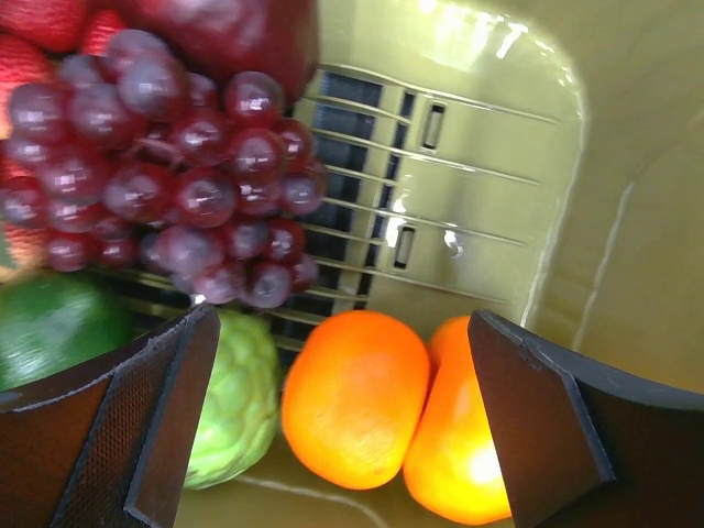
Q1. How far would my fingertips travel in a straight line to get to the red fruit at x=52, y=24?
A1. 6.1 inches

